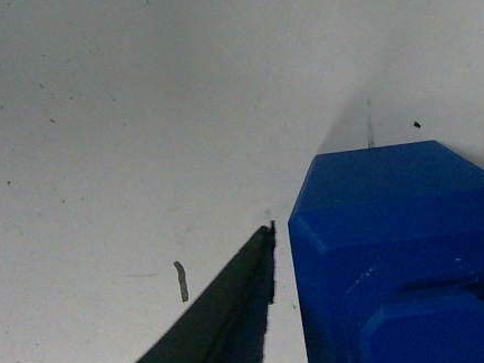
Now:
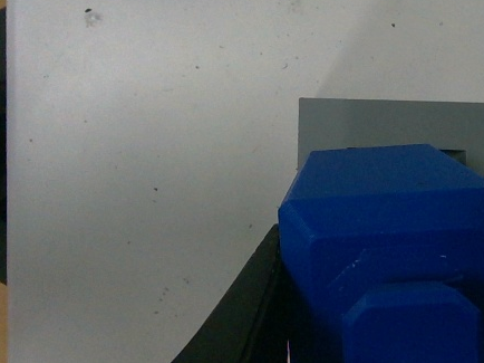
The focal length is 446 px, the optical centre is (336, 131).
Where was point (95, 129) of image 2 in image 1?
out of view
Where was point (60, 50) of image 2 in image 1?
out of view
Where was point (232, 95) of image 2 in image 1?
out of view
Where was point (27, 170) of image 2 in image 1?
out of view
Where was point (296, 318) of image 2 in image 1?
on the gripper
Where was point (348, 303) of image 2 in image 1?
on the gripper
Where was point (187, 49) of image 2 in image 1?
out of view
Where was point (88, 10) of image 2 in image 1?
out of view
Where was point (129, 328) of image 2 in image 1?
out of view
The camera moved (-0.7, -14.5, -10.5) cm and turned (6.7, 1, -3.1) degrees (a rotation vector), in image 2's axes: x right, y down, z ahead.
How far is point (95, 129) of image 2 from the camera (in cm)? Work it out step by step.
Match in image 1: out of view, so can't triangulate
Estimated depth ~ 26.0 cm
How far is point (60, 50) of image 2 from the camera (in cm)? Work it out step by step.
Match in image 1: out of view, so can't triangulate
Estimated depth ~ 26.0 cm
